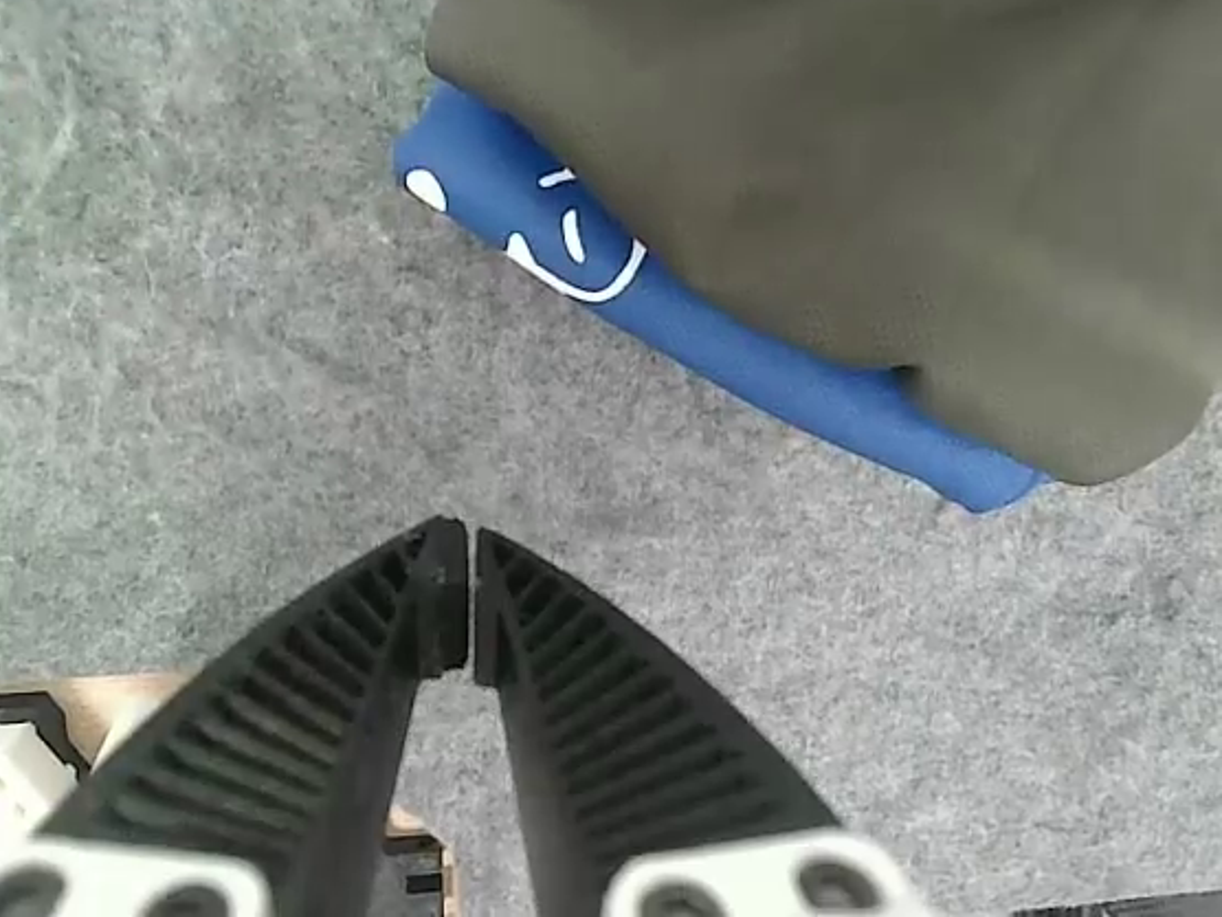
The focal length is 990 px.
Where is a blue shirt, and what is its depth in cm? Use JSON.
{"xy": [695, 333], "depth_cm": 19.6}
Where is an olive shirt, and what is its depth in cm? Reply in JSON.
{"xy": [849, 106], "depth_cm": 17.0}
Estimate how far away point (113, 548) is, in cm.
24.6
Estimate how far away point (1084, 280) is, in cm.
16.5
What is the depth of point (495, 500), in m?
0.256
